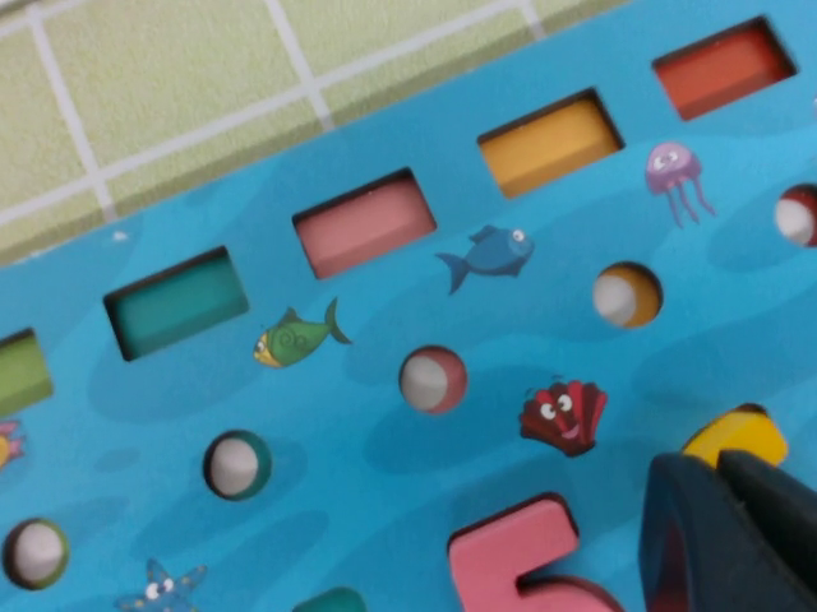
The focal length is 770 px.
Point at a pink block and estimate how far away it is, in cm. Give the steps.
Position in the image: (387, 217)
Edge pixels: (305, 251), (425, 201)
Span in pixels = √((425 − 305)² + (251 − 201)²) = 130 px
Actual span ≈ 2.7 cm
Distance = focal length × actual span ÷ span in pixels = 770 × 2.7 ÷ 130 = 16.0 cm
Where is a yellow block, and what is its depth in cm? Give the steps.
Position in the image: (571, 137)
Edge pixels: (492, 171), (606, 120)
Span in pixels = √((606 − 492)² + (171 − 120)²) = 125 px
Actual span ≈ 2.6 cm
Distance = focal length × actual span ÷ span in pixels = 770 × 2.6 ÷ 125 = 16.0 cm
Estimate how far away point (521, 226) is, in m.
0.15
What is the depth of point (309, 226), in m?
0.16
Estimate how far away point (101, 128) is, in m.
0.17
